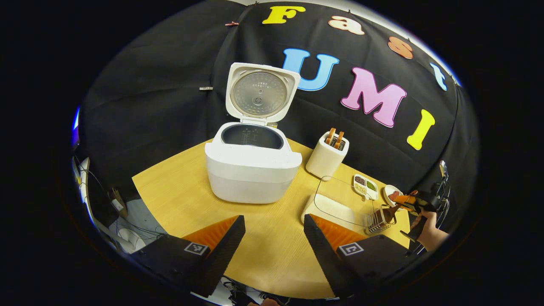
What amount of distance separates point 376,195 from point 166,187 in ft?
2.903

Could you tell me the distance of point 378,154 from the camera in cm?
63.6

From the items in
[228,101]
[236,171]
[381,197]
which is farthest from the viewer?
[381,197]

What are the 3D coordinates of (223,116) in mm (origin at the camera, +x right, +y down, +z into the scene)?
(-368, -341, 930)

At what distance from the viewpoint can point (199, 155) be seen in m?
0.510

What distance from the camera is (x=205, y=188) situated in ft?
1.267

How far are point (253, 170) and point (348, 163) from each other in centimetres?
69.1

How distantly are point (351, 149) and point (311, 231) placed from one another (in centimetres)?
74.0

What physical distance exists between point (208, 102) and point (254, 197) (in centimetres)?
89.6

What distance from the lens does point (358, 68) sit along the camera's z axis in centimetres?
46.2

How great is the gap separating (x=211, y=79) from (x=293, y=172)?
958 millimetres

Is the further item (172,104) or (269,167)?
(172,104)

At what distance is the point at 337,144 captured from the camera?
0.483 m

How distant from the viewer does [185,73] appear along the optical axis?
1.896 ft

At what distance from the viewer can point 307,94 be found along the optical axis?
2.207 ft

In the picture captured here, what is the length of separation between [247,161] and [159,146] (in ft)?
2.828

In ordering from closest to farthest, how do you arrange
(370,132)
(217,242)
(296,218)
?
(217,242), (296,218), (370,132)

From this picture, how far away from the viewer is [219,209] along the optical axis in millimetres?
339

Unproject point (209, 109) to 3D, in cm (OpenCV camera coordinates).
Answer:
(-48.2, -40.8, 89.2)

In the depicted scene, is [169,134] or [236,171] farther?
[169,134]

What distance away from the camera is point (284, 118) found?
0.792 metres

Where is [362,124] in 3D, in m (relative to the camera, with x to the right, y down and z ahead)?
(0.500, -0.203, 0.617)

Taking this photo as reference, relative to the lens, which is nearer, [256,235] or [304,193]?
[256,235]
